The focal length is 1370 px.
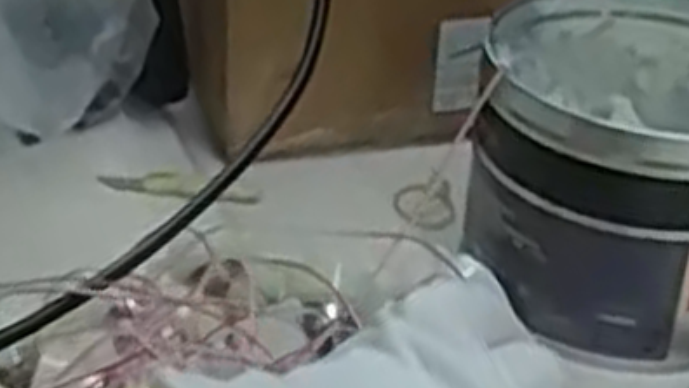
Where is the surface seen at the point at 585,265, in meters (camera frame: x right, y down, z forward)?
(0.088, 0.026, 0.508)

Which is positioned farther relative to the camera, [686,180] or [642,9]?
[642,9]

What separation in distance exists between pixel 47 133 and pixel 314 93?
120 millimetres

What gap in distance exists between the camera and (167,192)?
0.606 meters

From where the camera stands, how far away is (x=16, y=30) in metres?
0.540

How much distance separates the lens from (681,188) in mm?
480

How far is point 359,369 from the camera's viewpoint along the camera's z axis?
33.6cm

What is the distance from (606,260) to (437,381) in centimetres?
18.0

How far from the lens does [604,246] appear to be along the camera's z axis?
1.648ft

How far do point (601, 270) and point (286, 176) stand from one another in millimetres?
168

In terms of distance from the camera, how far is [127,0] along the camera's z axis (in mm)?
620

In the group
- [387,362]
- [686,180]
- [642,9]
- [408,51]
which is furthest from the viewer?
[408,51]

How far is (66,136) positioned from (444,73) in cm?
17.4

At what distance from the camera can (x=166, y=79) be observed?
0.666 metres

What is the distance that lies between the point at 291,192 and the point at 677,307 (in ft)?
0.611

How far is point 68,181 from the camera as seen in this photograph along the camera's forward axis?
607 millimetres

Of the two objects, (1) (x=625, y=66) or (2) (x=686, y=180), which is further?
(1) (x=625, y=66)

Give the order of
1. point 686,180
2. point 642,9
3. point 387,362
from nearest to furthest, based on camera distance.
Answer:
point 387,362
point 686,180
point 642,9

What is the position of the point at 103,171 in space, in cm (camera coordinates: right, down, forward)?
(-10.7, -1.0, 60.7)

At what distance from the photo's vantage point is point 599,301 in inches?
20.09

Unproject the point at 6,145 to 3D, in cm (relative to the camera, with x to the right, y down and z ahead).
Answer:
(-15.0, -2.2, 60.6)

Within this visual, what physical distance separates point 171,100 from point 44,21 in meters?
0.132

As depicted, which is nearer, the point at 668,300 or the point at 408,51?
the point at 668,300
